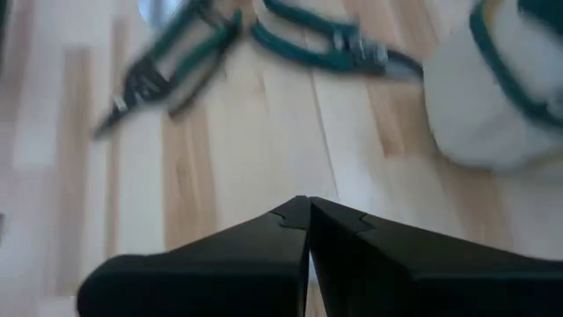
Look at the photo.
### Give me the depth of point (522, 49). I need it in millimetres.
128 millimetres.

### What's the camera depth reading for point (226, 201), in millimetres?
219 millimetres.

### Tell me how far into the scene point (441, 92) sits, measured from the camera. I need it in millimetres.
199 millimetres.

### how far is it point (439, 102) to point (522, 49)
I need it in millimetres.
76 millimetres.

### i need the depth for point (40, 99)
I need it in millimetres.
244 millimetres.

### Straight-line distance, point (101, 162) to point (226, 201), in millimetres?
107 millimetres.

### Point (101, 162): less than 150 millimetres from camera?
No.

